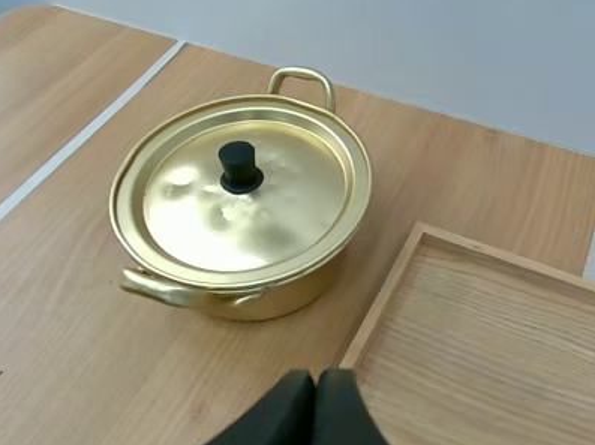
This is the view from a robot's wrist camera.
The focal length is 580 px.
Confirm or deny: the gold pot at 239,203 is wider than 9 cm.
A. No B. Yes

B

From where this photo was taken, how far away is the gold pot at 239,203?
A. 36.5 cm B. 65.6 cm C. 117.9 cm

A

